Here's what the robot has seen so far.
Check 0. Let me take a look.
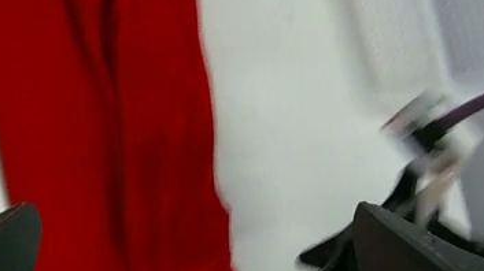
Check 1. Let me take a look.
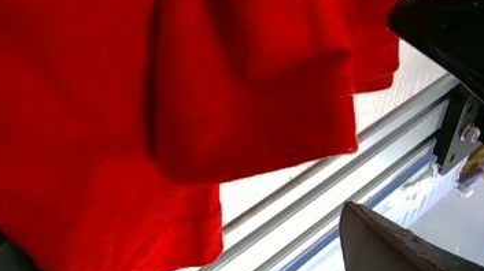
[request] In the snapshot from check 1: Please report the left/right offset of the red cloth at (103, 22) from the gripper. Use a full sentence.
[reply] The off-center distance of the red cloth at (103, 22) from the gripper centerline is 0.022 metres left.
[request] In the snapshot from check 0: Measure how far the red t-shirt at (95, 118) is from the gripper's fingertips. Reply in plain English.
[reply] Straight-line range from the fingertips to the red t-shirt at (95, 118): 0.287 metres.
